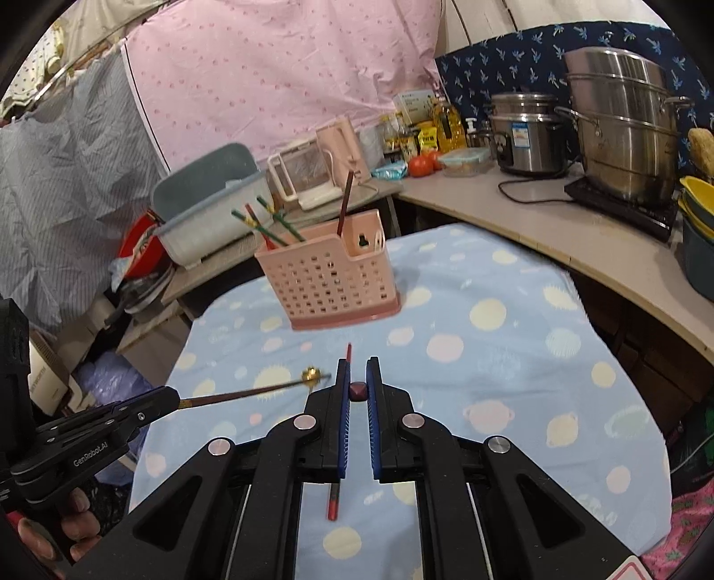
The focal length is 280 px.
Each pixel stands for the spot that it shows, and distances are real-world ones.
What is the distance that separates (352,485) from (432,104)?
56.03 inches

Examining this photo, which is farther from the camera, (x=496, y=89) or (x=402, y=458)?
(x=496, y=89)

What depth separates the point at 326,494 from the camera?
0.221 m

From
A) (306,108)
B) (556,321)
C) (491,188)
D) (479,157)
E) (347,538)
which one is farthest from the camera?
(306,108)

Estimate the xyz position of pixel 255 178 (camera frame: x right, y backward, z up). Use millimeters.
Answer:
(-307, -719, 359)

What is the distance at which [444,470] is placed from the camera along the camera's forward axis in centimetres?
5.7

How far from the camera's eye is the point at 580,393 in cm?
21.1

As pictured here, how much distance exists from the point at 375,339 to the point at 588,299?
377mm

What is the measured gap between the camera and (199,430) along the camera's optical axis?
0.322 meters

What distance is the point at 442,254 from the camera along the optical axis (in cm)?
51.2

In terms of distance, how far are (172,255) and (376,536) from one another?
89.4 centimetres

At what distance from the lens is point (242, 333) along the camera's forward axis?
0.493m

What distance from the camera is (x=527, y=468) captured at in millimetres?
53

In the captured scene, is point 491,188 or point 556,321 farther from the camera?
point 491,188

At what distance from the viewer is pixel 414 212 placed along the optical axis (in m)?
0.919

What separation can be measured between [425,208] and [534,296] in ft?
2.070

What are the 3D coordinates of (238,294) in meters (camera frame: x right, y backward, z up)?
(-0.297, -0.640, 0.014)

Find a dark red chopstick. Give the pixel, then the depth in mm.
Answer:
[357,391], 117 mm
